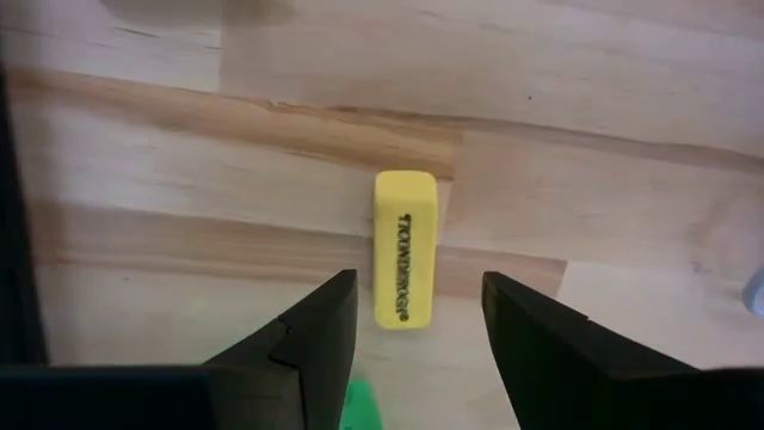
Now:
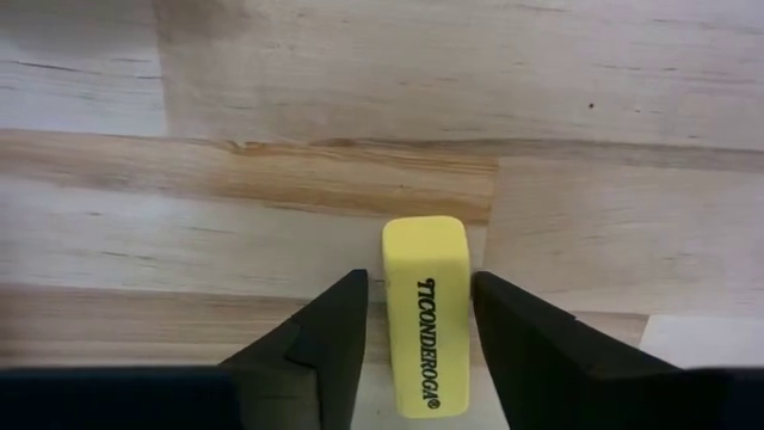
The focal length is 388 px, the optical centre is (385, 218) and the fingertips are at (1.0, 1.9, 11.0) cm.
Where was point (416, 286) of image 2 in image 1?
[397, 219]
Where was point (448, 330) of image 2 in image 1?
[419, 256]
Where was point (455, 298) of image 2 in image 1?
[426, 232]
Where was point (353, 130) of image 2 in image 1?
[360, 101]
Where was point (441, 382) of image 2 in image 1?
[410, 299]
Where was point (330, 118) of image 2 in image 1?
[343, 91]
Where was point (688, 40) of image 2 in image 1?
[595, 59]
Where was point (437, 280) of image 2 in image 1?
[413, 216]
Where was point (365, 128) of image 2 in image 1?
[368, 100]
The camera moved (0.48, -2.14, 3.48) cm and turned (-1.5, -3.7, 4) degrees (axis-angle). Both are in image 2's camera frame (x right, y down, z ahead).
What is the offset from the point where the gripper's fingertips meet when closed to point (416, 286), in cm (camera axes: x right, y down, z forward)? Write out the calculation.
In image 1: (397, 219)
Lens distortion: small
Without the rotation = (397, 219) rotated by (1.5, 3.7, -4) degrees = (422, 207)
Parallax in y = 207 - 286 = -79 px
Pixels from centre = 207 - 218 = -11 px
Depth = (focal length · move down - pixels from centre · move ahead) / parallax = (388 · (-2.14) - (-11) · 3.48) / (-79) = (-830.32 - (-38.28)) / (-79) = -792.04 / (-79) = 10.0 cm
Right of the camera = (x - centre x) · depth / focal length = (416 - 385) · 10.0 / 388 = 0.8 cm
Down from the camera = (y - centre y) · depth / focal length = (286 - 218) · 10.0 / 388 = 1.8 cm
From the fingertips = (right, down, depth) - fingertips = (0.8, 1.8, 10.0) - (1.0, 1.9, 11.0) = (-0.2, -0.1, -1.0) cm
Is that point where the fingertips would close? yes
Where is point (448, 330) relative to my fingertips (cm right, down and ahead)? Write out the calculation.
In image 1: (419, 256)
Lens distortion: small
Without the rotation = (419, 256) rotated by (1.5, 3.7, -4) degrees = (447, 243)
Parallax in y = 243 - 330 = -87 px
Pixels from centre = 243 - 218 = 25 px
Depth = (focal length · move down - pixels from centre · move ahead) / parallax = (388 · (-2.14) - 25 · 3.48) / (-87) = (-830.32 - 87) / (-87) = -917.32 / (-87) = 10.5 cm
Right of the camera = (x - centre x) · depth / focal length = (448 - 385) · 10.5 / 388 = 1.7 cm
Down from the camera = (y - centre y) · depth / focal length = (330 - 218) · 10.5 / 388 = 3.0 cm
From the fingertips = (right, down, depth) - fingertips = (1.7, 3.0, 10.5) - (1.0, 1.9, 11.0) = (0.7, 1.1, -0.5) cm
Is that point where the fingertips would close? yes
